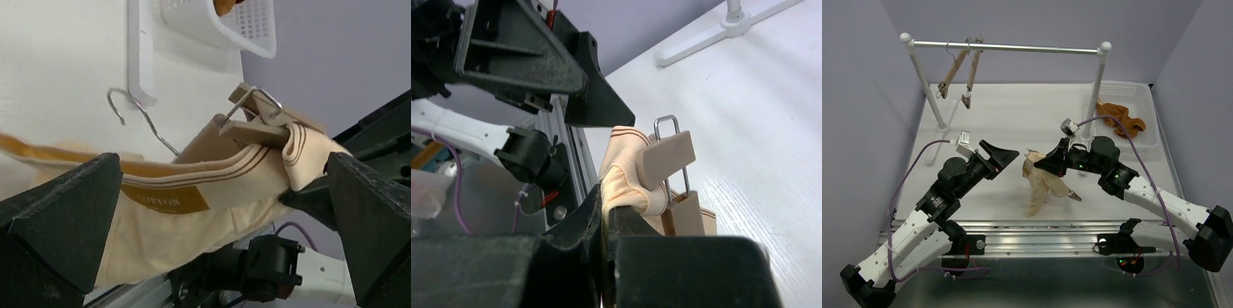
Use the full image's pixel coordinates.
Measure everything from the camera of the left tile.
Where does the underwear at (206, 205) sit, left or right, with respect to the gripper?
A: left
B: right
A: left

